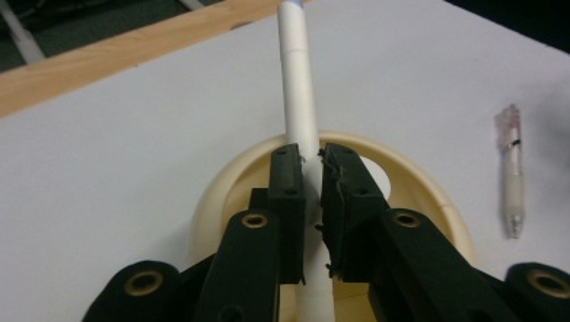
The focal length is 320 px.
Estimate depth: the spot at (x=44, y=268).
about 18.3 centimetres
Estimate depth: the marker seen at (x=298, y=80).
about 12.1 centimetres
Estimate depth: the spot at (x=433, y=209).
about 11.7 centimetres
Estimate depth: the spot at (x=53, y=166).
about 22.7 centimetres
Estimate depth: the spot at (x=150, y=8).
about 162.4 centimetres
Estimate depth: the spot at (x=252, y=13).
about 42.7 centimetres
